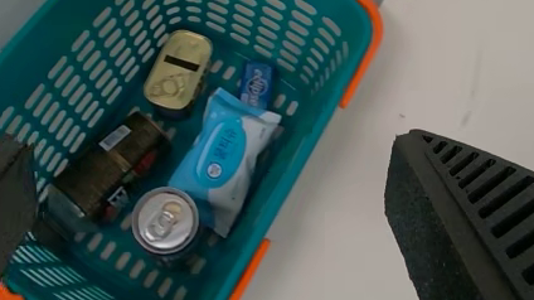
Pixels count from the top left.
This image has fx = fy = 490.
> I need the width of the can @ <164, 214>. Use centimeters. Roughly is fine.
6 centimeters
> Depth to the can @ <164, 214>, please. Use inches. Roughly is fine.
16 inches
